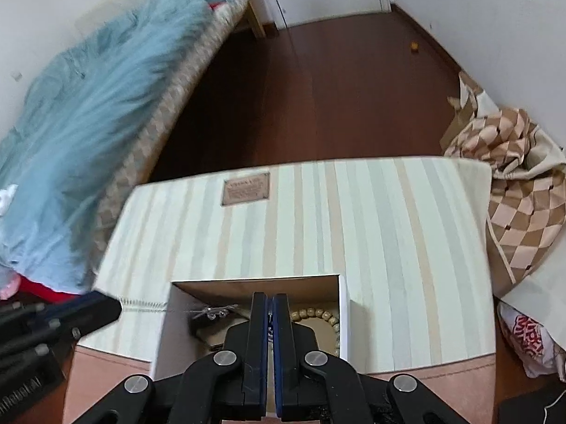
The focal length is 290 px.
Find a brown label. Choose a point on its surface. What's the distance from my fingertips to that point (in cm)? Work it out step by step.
Where the fingertips would meet: pixel (271, 306), depth ≈ 12.9 cm
Brown label: pixel (246, 189), depth ≈ 41.4 cm
Forward = object depth − fingertip depth = 41.4 − 12.9 = 28.5 cm
Right of the fingertips ≈ -3.4 cm
Down from the fingertips ≈ -9.2 cm
Distance = √(forward² + right² + down²) = √(28.5² + (-3.4)² + (-9.2)²) = 30.1 cm
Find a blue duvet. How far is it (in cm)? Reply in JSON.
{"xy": [86, 108], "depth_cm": 56.2}
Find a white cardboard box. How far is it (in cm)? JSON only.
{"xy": [326, 292], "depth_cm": 26.5}
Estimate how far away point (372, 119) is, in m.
1.041
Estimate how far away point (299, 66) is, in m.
1.429
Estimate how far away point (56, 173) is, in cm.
42.5
